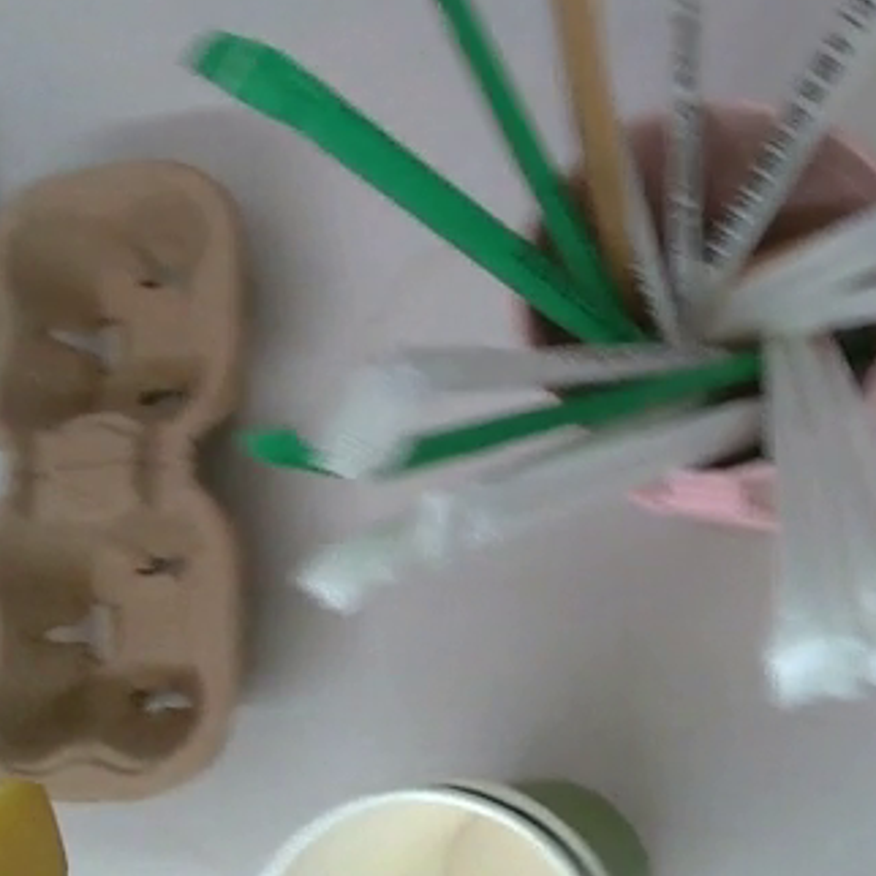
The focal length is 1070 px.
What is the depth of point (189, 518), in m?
0.347
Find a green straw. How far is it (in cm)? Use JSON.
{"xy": [238, 63], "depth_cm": 20.5}
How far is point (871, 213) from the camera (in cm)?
25.2
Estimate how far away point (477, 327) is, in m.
0.384
